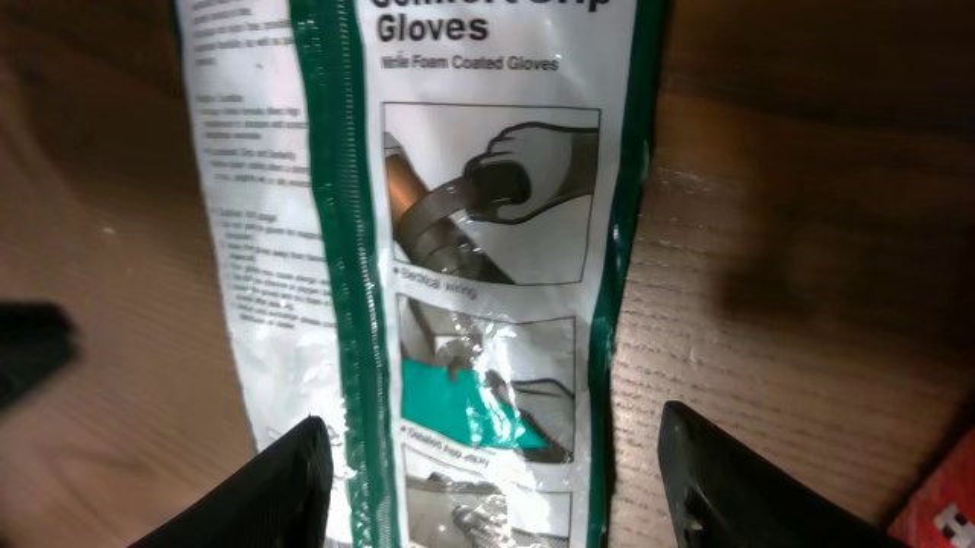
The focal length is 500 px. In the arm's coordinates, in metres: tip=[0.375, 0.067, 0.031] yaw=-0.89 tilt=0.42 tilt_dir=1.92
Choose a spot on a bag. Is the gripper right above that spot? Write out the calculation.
Bag: at (421, 128)
Where the gripper would land: (528, 386)
Offset right in the image ≈ -0.027 m
Offset up in the image ≈ 0.059 m
Image right, in the arm's axes = (cos(yaw), sin(yaw)) = (cos(-0.89), sin(-0.89)) = (0.629, -0.777)
Image up, in the arm's axes = (-sin(yaw), cos(yaw)) = (0.777, 0.629)
Move = offset right · image right + offset up · image up = -0.027 · (0.629, -0.777) + 0.059 · (0.777, 0.629) = (0.029, 0.058) m
Target = tip + move = (0.375, 0.067) + (0.029, 0.058) = (0.404, 0.125) m
Distance to move = √(0.029² + 0.058²) = 0.065 m
Lined up (within 0.02 m)? 0.065 ≥ 0.02, so no
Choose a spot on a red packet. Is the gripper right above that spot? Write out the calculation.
Red packet: at (933, 524)
Where the gripper would land: (528, 386)
Offset right in the image ≈ 0.087 m
Offset up in the image ≈ -0.020 m
Image right, in the arm's axes = (cos(yaw), sin(yaw)) = (cos(-0.89), sin(-0.89)) = (0.629, -0.777)
Image up, in the arm's axes = (-sin(yaw), cos(yaw)) = (0.777, 0.629)
Move = offset right · image right + offset up · image up = 0.087 · (0.629, -0.777) + (-0.020) · (0.777, 0.629) = (0.039, -0.080) m
Target = tip + move = (0.375, 0.067) + (0.039, -0.080) = (0.414, -0.013) m
Distance to move = √(0.039² + (-0.080)²) = 0.089 m
Lined up (within 0.02 m)? 0.089 ≥ 0.02, so no
